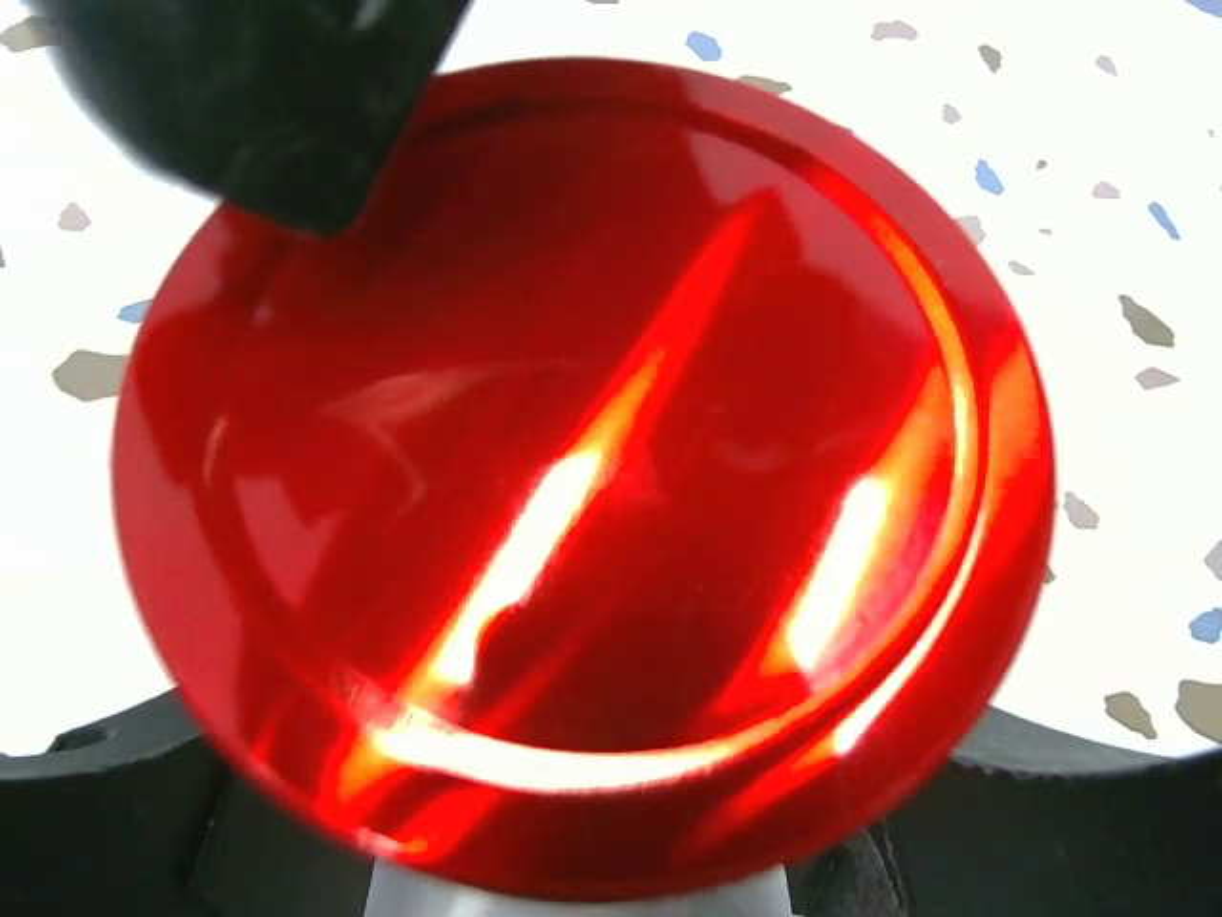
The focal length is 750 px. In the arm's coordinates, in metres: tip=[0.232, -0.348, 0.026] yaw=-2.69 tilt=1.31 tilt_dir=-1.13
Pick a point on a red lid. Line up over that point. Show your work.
Red lid: at (583, 511)
Going straight down, the gripper lands at: (582, 587)
Error right in the picture ≈ -0.001 m
Error up in the picture ≈ -0.026 m, ignoring height (the point only appears above the landing spot because of the viewpoint)
Picture right, in the arm's axes = (cos(yaw), sin(yaw)) = (cos(-2.69), sin(-2.69)) = (-0.900, -0.436)
Picture up, in the arm's axes = (-sin(yaw), cos(yaw)) = (0.436, -0.900)
Move = error right × picture right + error up × picture up = -0.001 × (-0.900, -0.436) + (-0.026) × (0.436, -0.900) = (-0.010, 0.024) m
Target = tip + move = (0.232, -0.348) + (-0.010, 0.024) = (0.222, -0.324) m
Distance to move = √((-0.010)² + 0.024²) = 0.026 m
Already lined up (within 0.02 m)? 0.026 ≥ 0.02, so no
